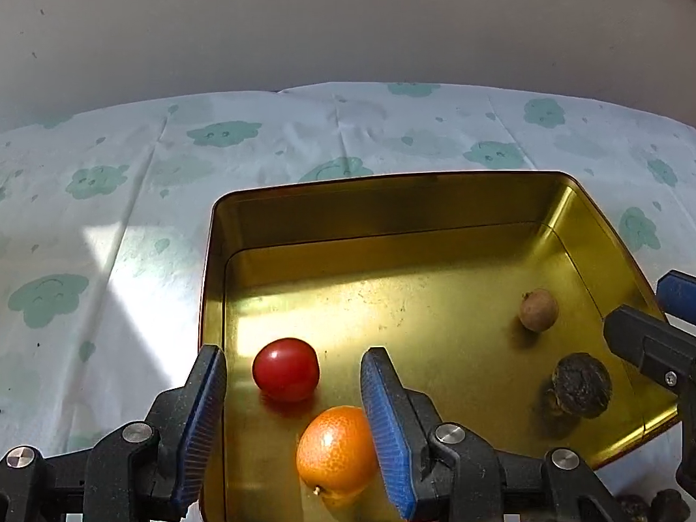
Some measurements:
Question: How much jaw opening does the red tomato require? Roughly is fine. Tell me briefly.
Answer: Roughly 3 cm.

